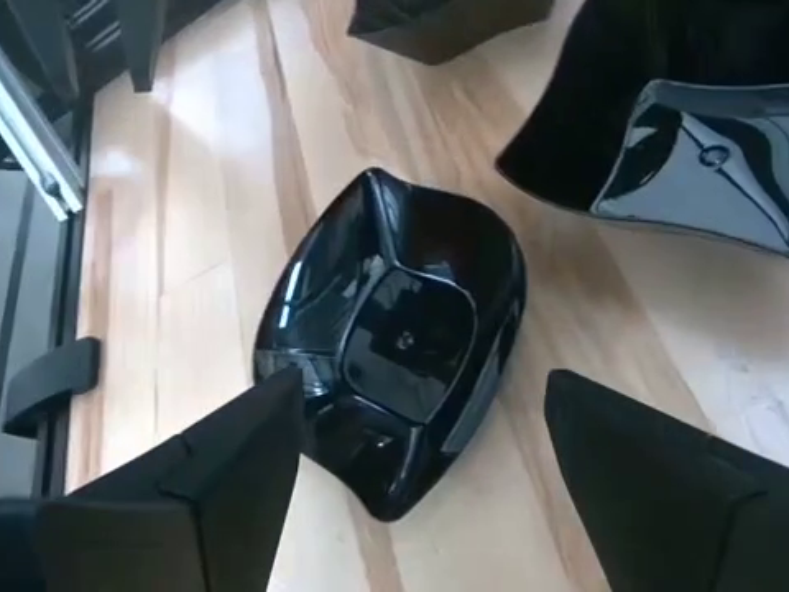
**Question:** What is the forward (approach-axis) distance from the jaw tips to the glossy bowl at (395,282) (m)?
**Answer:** Around 0.055 m

